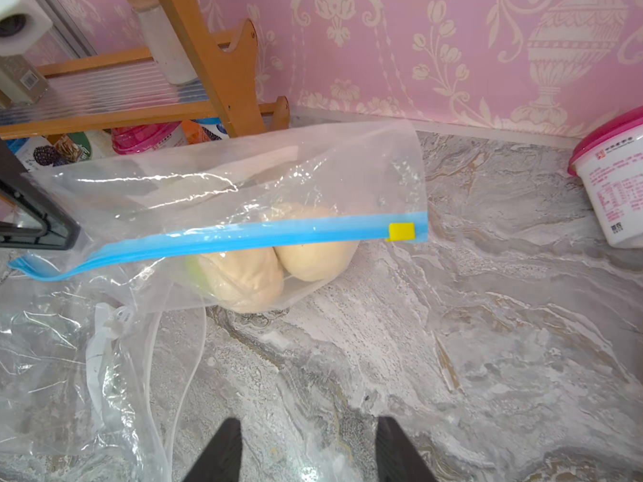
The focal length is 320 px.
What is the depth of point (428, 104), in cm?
48.5
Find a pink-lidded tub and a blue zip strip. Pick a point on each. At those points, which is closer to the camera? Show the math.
Pink-lidded tub: at (636, 180), depth ~ 31.0 cm
Blue zip strip: at (243, 238), depth ~ 17.6 cm
Compare the depths: 17.6 < 31.0
Closer: blue zip strip
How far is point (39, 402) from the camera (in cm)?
41.1
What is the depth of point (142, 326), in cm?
43.0
